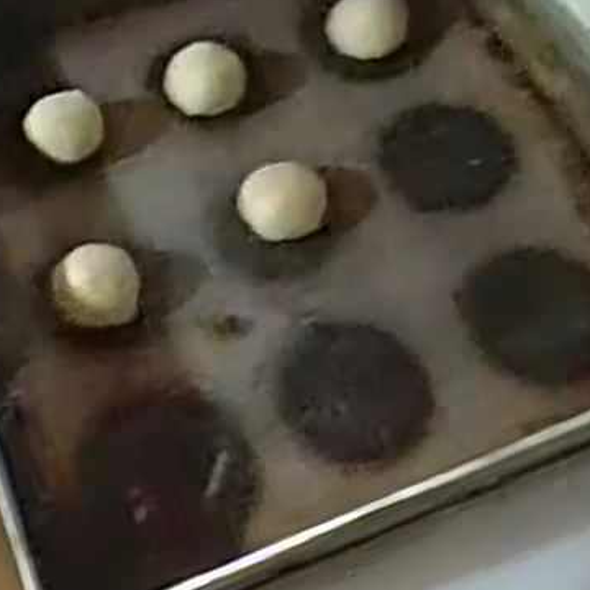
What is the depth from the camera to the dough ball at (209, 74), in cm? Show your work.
Edge pixels: (162, 78), (247, 78)
Physical span parallel to the image plane ≈ 5.7 cm
Span in pixels = 247 − 162 = 85 px
Focal length ≈ 1130 px
Depth = focal length × physical span ÷ span in pixels = 1130 × 5.7 ÷ 85 = 75.8 cm
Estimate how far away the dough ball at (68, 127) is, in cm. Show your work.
Edge pixels: (22, 127), (105, 127)
Physical span parallel to the image plane ≈ 5.4 cm
Span in pixels = 105 − 22 = 83 px
Depth = focal length × physical span ÷ span in pixels = 1130 × 5.4 ÷ 83 = 73.5 cm
